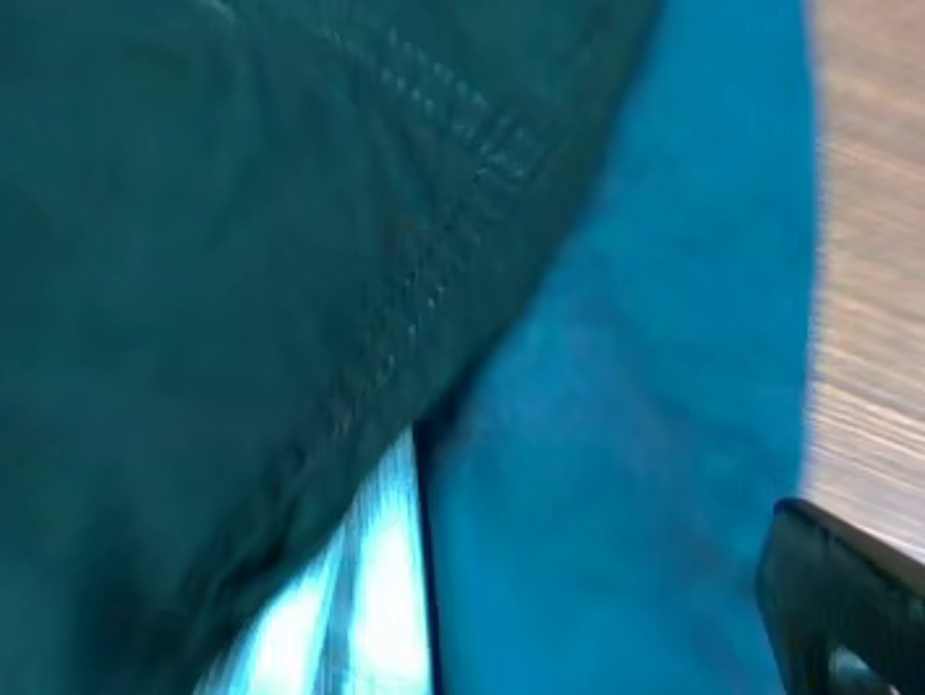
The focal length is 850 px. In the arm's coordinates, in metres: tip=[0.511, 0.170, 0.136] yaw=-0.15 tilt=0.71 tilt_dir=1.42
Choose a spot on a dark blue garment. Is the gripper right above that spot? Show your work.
Dark blue garment: at (620, 453)
Where the gripper would land: (349, 505)
Offset right in the picture ≈ 0.056 m
Offset up in the picture ≈ 0.010 m
Picture right, in the arm's axes = (cos(yaw), sin(yaw)) = (cos(-0.15), sin(-0.15)) = (0.989, -0.149)
Picture up, in the arm's axes = (-sin(yaw), cos(yaw)) = (0.149, 0.989)
Move = offset right · picture right + offset up · picture up = 0.056 · (0.989, -0.149) + 0.010 · (0.149, 0.989) = (0.057, 0.002) m
Target = tip + move = (0.511, 0.170) + (0.057, 0.002) = (0.568, 0.172) m
Length of the move = √(0.057² + 0.002²) = 0.057 m
Lined up (within 0.02 m)? 0.057 ≥ 0.02, so no
